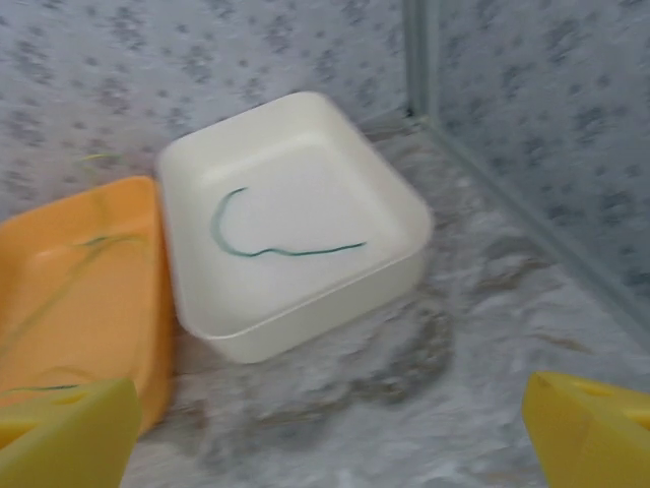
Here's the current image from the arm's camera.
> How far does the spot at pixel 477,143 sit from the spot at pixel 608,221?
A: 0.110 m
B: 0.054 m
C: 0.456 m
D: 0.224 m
D
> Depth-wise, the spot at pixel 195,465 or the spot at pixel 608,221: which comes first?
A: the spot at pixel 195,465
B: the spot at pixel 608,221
A
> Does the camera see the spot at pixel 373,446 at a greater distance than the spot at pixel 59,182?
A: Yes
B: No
B
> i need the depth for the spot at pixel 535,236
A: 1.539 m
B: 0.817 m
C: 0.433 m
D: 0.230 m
C
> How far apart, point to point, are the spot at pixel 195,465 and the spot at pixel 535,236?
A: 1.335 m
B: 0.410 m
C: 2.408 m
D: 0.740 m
B
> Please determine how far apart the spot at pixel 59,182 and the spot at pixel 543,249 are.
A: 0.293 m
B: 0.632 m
B
